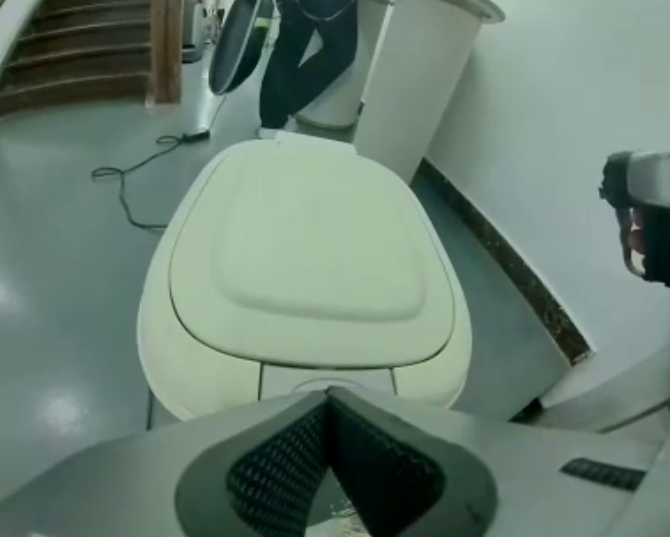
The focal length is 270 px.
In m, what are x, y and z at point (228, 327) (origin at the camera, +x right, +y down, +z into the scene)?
(-0.053, 0.030, 0.127)

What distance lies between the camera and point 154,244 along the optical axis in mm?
642

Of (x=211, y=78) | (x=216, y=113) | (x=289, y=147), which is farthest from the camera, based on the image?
(x=216, y=113)

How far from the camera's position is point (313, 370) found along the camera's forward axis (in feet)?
0.42

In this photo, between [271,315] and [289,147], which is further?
[289,147]

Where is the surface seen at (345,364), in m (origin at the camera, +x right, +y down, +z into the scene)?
(0.005, 0.049, 0.132)

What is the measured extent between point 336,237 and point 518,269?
3.252 ft

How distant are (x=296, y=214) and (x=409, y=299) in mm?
101

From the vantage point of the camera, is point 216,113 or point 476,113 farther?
point 216,113

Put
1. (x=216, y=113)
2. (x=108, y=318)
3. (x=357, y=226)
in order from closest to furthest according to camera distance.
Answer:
1. (x=357, y=226)
2. (x=108, y=318)
3. (x=216, y=113)

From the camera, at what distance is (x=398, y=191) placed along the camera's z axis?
0.846 feet

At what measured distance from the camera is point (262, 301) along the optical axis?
0.14m

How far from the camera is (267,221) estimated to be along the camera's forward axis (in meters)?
0.18

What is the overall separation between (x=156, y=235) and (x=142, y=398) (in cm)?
44.1

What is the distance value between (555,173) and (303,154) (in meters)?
0.92

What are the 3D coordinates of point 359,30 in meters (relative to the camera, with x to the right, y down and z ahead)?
(0.121, -1.085, 0.965)

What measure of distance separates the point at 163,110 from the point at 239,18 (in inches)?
28.86

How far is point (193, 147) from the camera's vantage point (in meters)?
0.99

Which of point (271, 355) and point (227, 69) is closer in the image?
point (271, 355)

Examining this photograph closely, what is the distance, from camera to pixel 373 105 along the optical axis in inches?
33.89

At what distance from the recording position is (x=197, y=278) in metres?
0.14

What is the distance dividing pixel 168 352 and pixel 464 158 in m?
1.26

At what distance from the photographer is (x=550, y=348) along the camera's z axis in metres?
0.76
